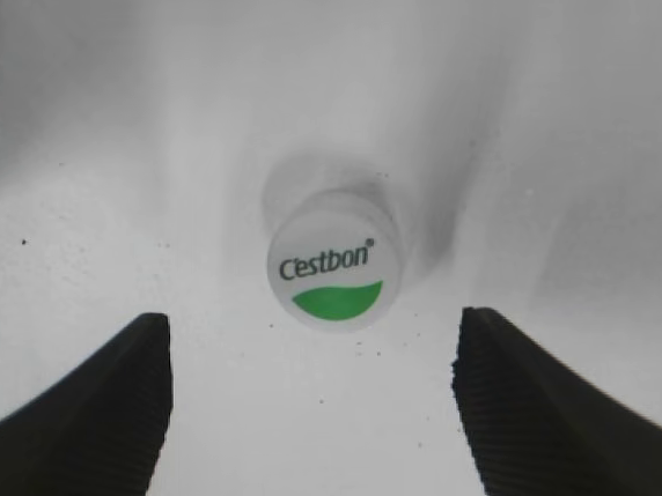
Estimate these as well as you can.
The spot at pixel <594, 36> and the spot at pixel <95, 290>: distance, in centimeters? Answer: 13.3 cm
What distance separates the spot at pixel <438, 115> from the camera, in centimeters? Answer: 12.0 cm
Let me check the distance from the spot at pixel <325, 451> to the spot at pixel <27, 93>. (in centimeters) Answer: 12.0 cm
How much more distant than the spot at pixel <417, 226> is the spot at pixel <95, 290>, in centimeters? Answer: 2.4 cm
How far does the spot at pixel <363, 250> lie from the point of view of this shot, in centimeters? Answer: 12.2 cm
camera to the spot at pixel <27, 93> distance pls
(in centimeters) Answer: 13.6 cm
The spot at pixel <325, 451> is how far from the camera, in centimeters? Answer: 15.9 cm
